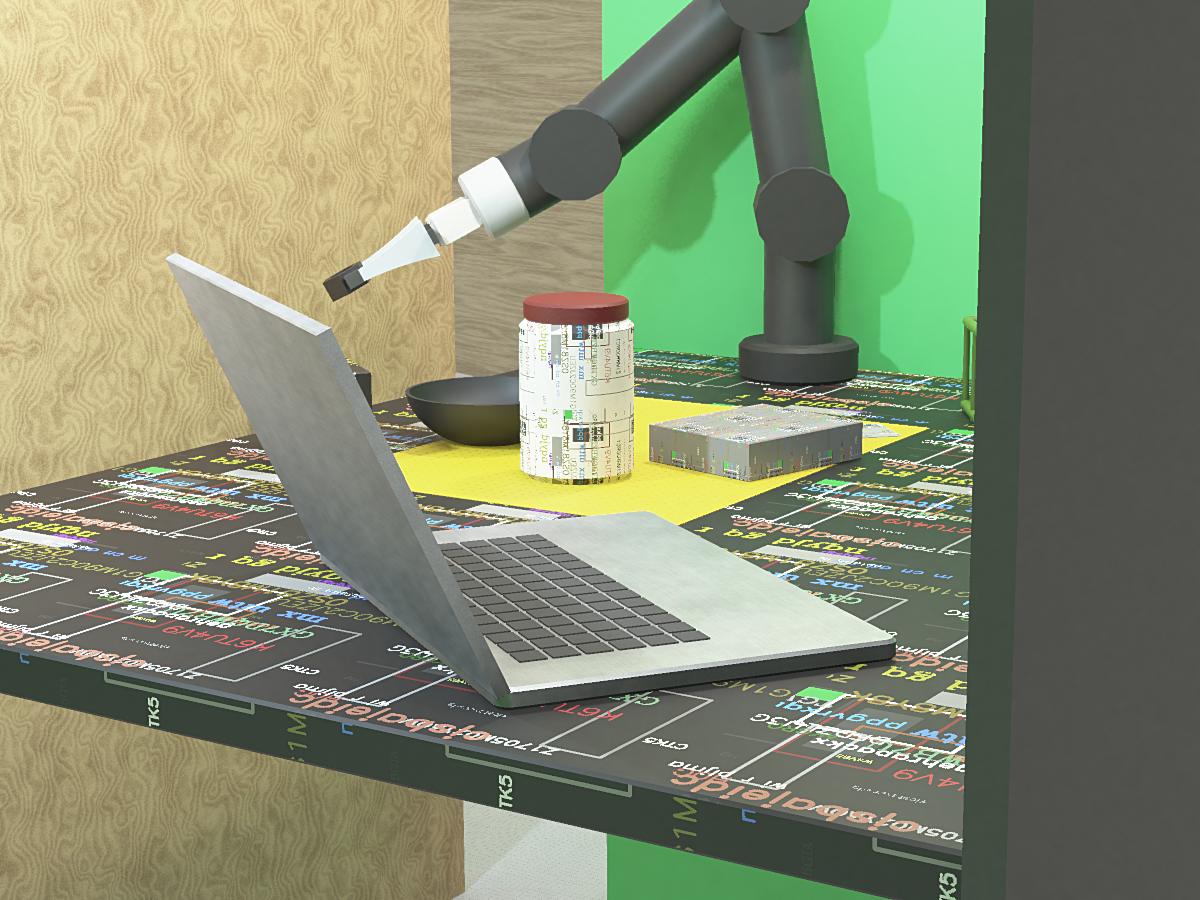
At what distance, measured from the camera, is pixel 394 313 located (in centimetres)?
237.1

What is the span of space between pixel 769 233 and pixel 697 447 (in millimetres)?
413

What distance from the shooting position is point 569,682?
1.164 m

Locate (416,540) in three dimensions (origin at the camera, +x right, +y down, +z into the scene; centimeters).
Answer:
(-9.1, 4.5, 112.2)

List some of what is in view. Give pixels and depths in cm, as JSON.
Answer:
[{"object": "bowl", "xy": [469, 417], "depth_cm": 178.4}, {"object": "nut", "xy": [340, 284], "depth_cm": 212.8}]

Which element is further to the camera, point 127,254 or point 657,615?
point 127,254

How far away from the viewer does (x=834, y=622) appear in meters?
1.269

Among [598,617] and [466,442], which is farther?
[466,442]

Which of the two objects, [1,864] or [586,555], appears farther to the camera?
[1,864]

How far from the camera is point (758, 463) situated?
1.688 meters

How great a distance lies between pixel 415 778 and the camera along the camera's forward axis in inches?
44.23

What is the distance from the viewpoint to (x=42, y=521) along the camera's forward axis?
1575 millimetres

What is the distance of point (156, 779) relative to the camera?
2.140 metres

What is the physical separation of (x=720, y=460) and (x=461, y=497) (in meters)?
0.203

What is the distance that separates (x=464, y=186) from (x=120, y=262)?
32.7 cm

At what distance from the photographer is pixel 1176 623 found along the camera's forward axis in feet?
3.594

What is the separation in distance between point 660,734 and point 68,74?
107.5cm

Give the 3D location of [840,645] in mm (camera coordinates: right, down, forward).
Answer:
(130, 106, 1224)
